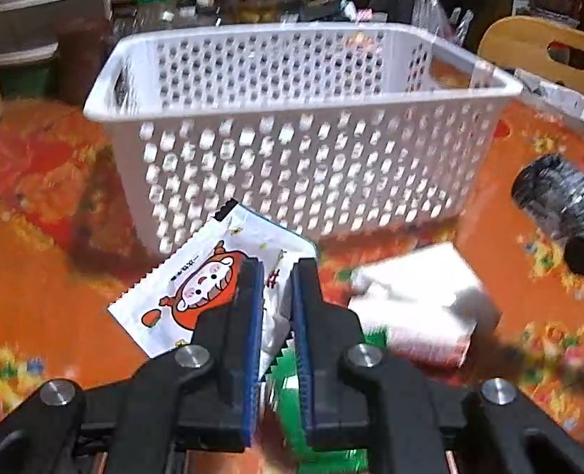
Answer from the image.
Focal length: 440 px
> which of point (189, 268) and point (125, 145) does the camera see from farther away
Point (125, 145).
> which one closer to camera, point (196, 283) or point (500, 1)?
Point (196, 283).
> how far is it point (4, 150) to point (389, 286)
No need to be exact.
About 447mm.
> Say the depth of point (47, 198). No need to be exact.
About 361mm.
